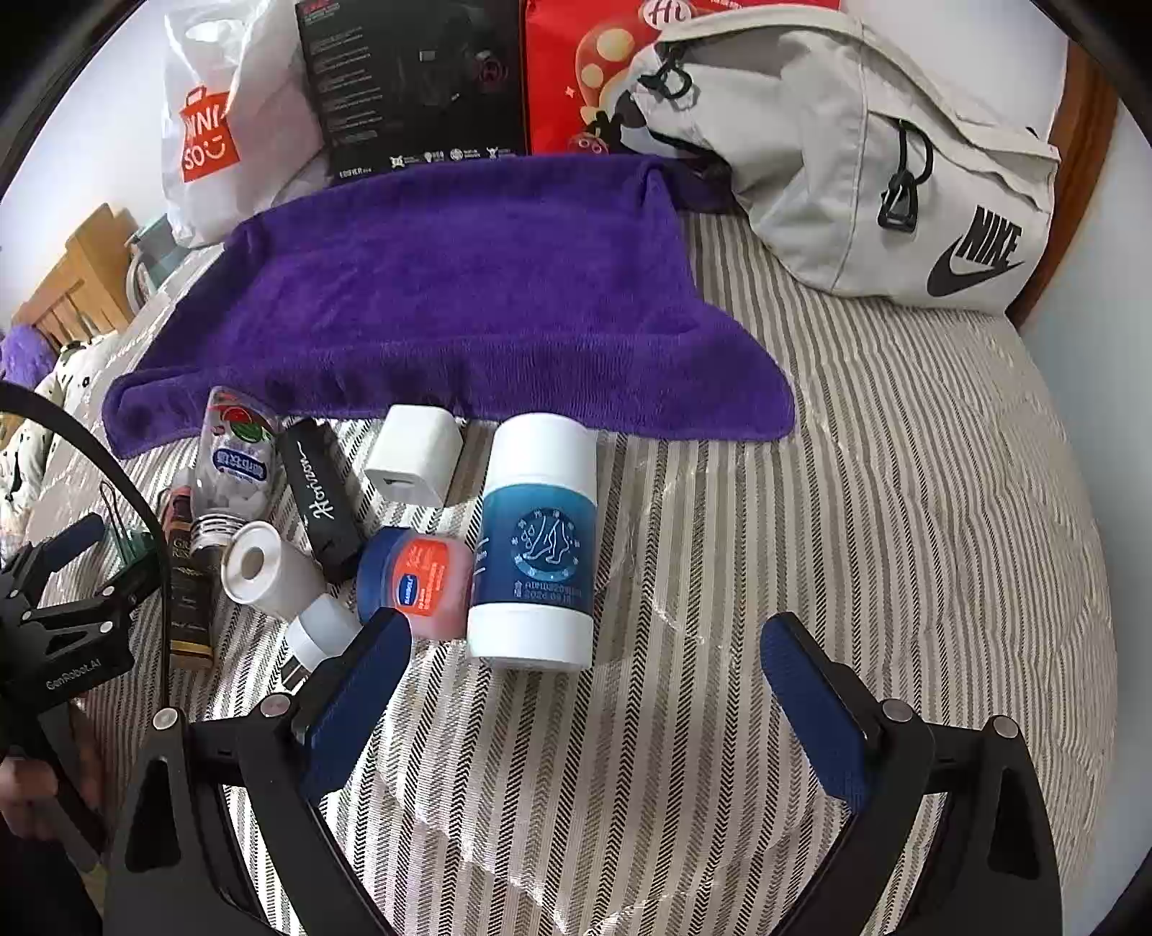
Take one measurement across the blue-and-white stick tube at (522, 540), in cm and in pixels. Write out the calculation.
True size ≈ 3.2 cm
Opposite edges: (480, 539), (594, 542)
Size in pixels = √((594 − 480)² + (542 − 539)²) = 114 px
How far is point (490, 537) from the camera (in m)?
0.121
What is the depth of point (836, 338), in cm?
20.7
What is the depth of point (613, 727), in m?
0.122
